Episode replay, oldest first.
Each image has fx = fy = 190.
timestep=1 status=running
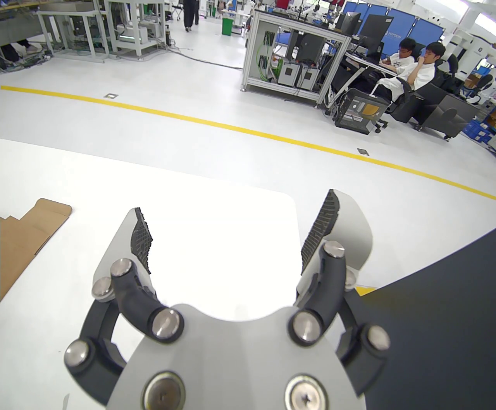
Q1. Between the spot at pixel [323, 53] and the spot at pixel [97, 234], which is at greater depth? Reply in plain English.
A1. The spot at pixel [323, 53], by depth.

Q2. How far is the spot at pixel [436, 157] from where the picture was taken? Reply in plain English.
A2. 2.34 m.

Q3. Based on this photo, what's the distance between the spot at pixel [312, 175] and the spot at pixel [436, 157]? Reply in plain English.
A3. About 2.23 m apart.

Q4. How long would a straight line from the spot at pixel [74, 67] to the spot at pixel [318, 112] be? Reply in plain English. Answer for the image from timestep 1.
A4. I'd say 3.57 m.

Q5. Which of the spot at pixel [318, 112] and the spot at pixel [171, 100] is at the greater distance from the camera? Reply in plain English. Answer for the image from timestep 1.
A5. The spot at pixel [318, 112] is further away.

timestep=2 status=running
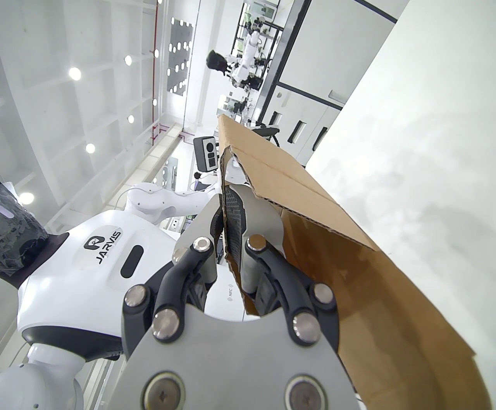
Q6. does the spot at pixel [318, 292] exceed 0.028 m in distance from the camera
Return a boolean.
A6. true

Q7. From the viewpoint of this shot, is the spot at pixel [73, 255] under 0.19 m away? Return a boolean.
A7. false

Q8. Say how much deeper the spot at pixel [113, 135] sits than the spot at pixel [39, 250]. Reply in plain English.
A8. The spot at pixel [113, 135] sits 4.63 m further back.

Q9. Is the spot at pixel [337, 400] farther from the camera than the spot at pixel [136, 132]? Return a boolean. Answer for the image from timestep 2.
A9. false

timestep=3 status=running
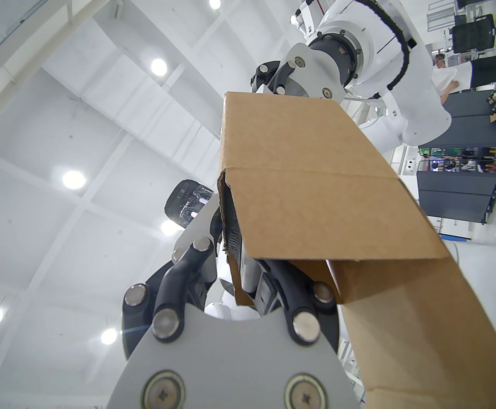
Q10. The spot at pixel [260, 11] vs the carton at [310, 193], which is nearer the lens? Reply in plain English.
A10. The carton at [310, 193], I think.

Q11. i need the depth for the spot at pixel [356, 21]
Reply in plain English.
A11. About 0.18 m.

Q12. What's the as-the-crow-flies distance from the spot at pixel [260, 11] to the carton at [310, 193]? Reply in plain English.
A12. I get 6.07 m.

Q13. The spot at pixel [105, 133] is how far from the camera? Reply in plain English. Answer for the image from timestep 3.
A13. Depth: 2.91 m.

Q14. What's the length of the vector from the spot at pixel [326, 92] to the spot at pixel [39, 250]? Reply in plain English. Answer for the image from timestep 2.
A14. Just about 1.06 m.

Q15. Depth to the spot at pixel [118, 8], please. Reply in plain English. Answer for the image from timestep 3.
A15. Close to 2.96 m.

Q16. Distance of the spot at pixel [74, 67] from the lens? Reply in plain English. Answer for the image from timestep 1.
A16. Close to 2.49 m.

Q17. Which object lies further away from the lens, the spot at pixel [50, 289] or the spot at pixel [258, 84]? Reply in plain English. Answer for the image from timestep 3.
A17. My answer is the spot at pixel [50, 289].

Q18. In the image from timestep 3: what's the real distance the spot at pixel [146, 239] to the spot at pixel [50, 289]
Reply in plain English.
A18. roughly 1.53 m

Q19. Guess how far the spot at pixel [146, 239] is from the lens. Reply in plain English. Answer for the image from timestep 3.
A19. Looks like 3.28 m.

